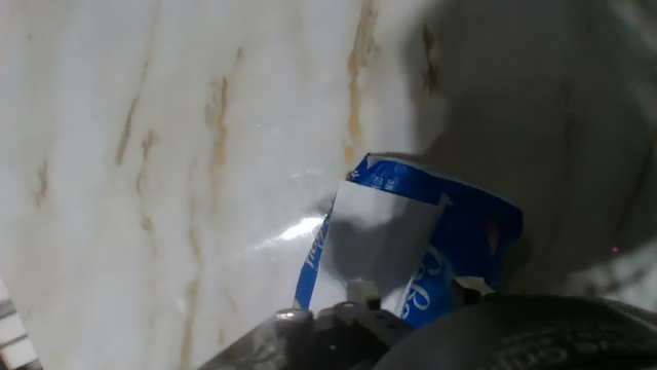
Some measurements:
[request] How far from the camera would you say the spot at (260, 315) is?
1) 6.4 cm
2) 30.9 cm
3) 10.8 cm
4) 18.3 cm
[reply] 2
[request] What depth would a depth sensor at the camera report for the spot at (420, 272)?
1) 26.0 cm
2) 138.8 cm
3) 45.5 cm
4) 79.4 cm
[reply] 1
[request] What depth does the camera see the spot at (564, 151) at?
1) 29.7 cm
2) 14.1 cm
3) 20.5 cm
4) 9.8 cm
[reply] 1
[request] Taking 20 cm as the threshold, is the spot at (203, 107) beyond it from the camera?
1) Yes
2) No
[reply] 1
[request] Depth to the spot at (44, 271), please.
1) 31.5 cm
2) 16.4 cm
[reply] 1
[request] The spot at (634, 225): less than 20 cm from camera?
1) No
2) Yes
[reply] 1
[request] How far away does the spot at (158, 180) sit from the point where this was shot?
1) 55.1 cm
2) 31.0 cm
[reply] 2
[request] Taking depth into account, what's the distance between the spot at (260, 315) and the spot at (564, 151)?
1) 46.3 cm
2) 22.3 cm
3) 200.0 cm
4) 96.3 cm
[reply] 2
